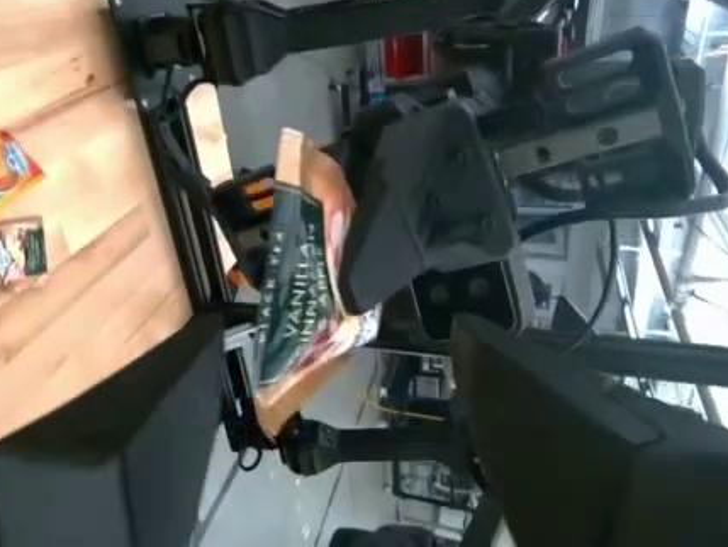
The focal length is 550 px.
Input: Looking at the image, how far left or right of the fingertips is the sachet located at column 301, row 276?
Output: Roughly 0.8 cm to the left for the sachet located at column 301, row 276.
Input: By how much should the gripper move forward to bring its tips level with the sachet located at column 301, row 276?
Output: 2.7 cm or so.
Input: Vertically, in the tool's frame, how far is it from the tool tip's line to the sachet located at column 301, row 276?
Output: That's 0.3 cm up, gripper frame.
